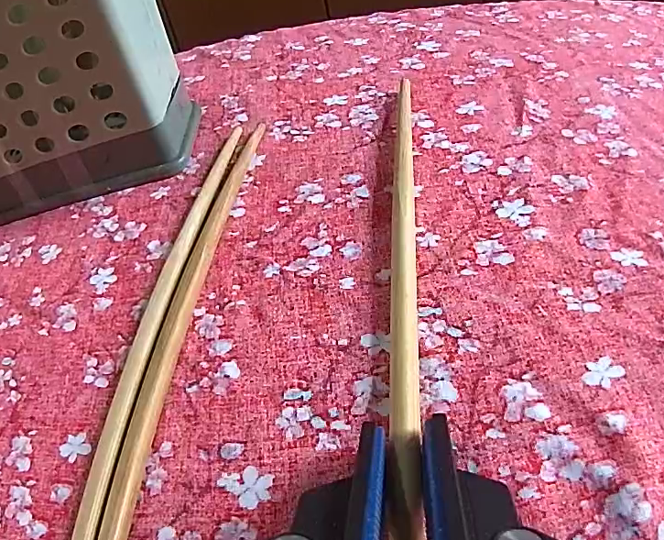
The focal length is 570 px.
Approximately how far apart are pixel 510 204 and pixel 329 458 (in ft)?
0.336

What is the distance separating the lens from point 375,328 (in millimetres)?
156

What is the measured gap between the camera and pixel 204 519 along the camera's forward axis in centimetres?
12.6

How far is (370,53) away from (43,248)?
18.1 centimetres

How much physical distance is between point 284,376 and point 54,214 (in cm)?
15.2

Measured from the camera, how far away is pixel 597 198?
0.175m

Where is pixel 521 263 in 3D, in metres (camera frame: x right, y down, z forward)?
(0.056, -0.002, 0.162)

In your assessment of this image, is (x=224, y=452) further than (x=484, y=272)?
No

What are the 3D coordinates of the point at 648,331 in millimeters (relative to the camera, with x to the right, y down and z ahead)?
(85, 16, 135)

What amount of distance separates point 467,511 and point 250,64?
0.263 meters

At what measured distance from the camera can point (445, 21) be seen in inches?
11.37

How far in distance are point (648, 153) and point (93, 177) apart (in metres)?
0.227

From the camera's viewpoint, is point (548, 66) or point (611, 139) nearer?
point (611, 139)

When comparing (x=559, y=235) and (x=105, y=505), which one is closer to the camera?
(x=105, y=505)

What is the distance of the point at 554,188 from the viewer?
182mm

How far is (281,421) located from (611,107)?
182mm

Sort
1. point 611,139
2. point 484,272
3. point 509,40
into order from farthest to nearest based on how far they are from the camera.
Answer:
point 509,40 > point 611,139 > point 484,272

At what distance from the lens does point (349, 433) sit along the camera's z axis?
5.32 inches

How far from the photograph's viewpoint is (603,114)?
0.207m

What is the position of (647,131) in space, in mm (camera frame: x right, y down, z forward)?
(124, -57, 196)

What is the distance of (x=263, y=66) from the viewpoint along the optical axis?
285 millimetres

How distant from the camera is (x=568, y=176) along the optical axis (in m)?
0.185

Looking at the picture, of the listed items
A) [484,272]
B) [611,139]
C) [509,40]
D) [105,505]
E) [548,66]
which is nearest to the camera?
[105,505]
